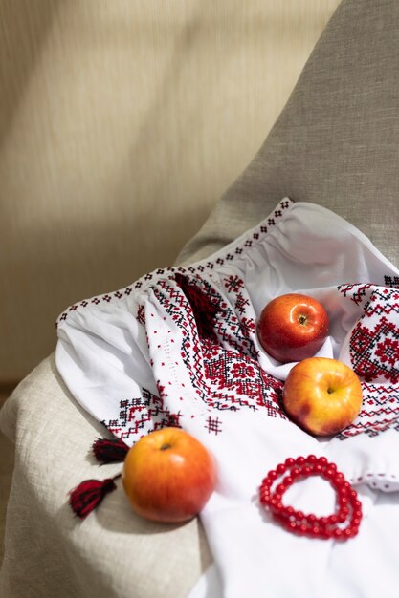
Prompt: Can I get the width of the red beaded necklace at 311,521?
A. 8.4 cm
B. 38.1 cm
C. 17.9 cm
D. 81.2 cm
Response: A

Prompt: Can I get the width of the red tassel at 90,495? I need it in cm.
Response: 2.3 cm

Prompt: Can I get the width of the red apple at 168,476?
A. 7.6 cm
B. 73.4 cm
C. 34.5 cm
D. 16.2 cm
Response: A

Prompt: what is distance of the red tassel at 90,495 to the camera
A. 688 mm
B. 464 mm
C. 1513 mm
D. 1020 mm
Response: A

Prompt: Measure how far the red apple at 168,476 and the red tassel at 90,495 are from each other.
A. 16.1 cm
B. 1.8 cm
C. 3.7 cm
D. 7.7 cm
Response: D

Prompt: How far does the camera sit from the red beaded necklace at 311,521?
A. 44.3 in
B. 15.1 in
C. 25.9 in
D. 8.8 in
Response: C

